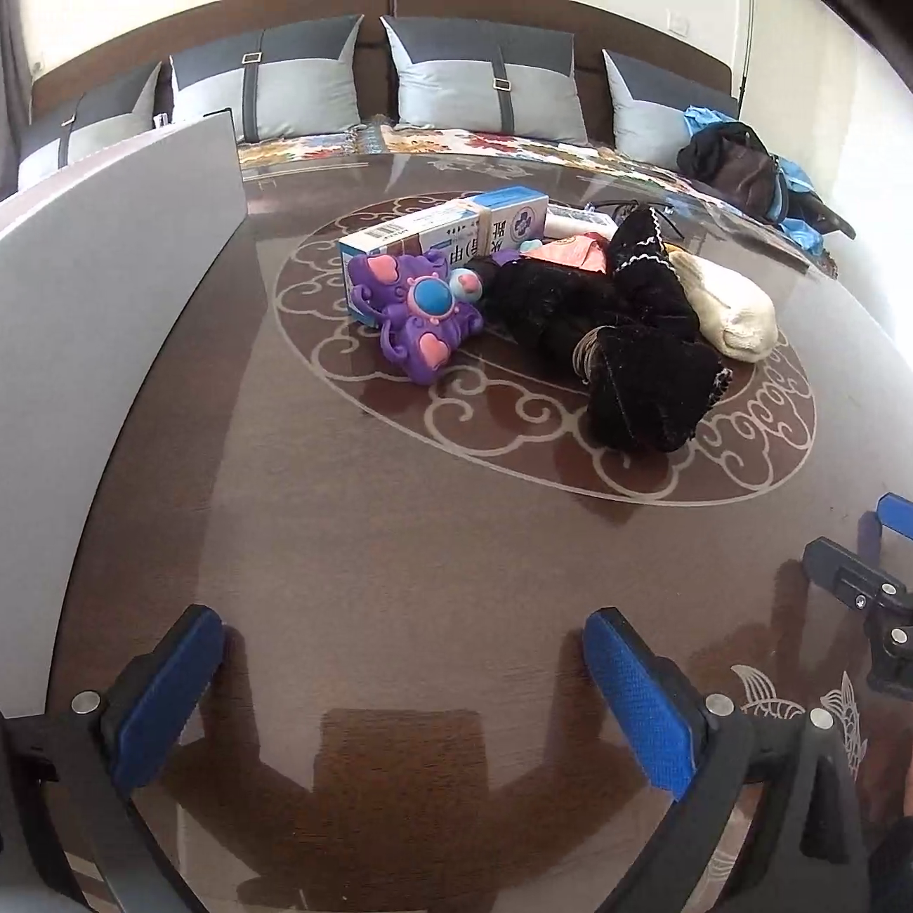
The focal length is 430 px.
[request] Tell me how wide the purple toy at column 423, row 331 is. (in millimeters) Return JSON.
[reply] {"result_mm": 27}
[request] Depth estimate for the purple toy at column 423, row 331, please. (in millimeters) Return JSON.
[reply] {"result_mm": 154}
